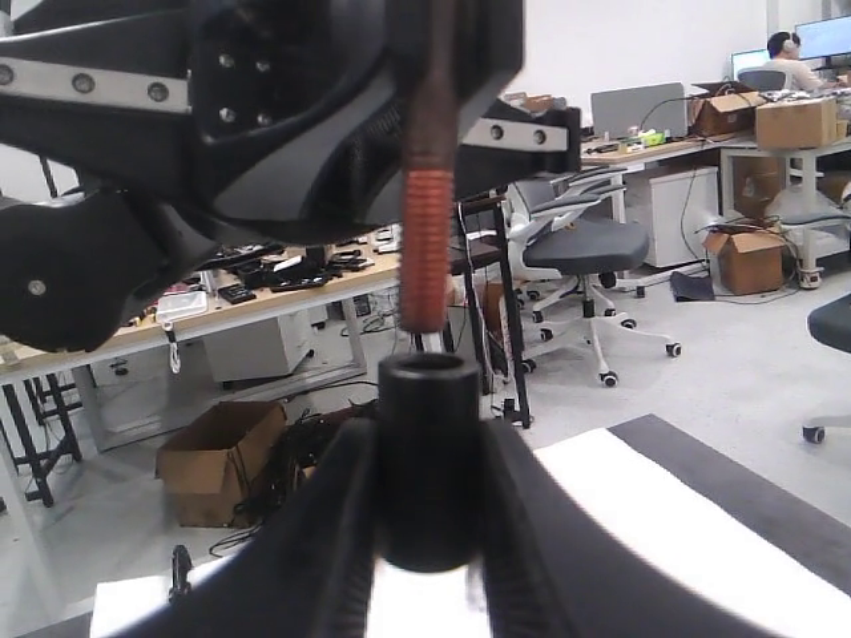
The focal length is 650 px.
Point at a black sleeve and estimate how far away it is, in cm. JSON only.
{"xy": [430, 464], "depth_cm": 10.4}
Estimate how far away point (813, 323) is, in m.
1.785
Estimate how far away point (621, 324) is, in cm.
290.3
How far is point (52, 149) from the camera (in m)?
0.151
